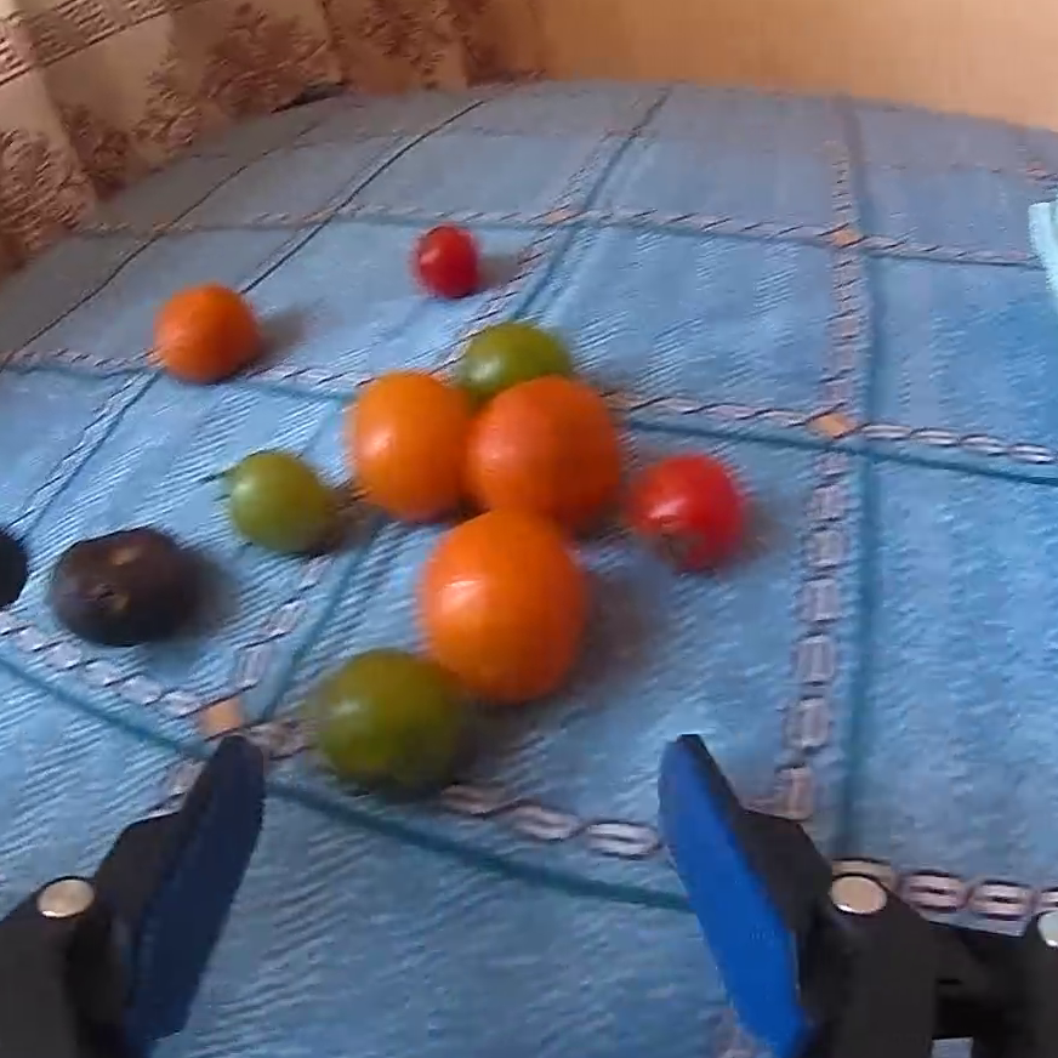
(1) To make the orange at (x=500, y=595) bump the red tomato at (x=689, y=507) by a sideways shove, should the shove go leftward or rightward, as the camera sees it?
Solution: rightward
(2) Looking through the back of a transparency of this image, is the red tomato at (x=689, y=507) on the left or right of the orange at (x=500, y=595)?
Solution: left
